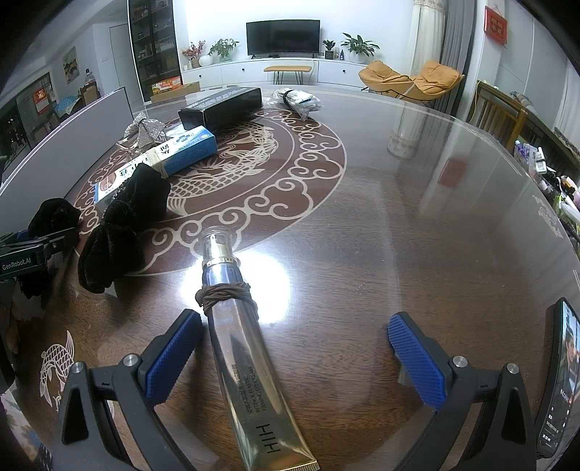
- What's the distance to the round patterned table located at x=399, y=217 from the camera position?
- Estimated at 0.143m.
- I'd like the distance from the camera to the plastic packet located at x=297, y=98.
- Roughly 0.233m.
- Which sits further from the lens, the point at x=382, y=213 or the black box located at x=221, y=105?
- That's the black box located at x=221, y=105.
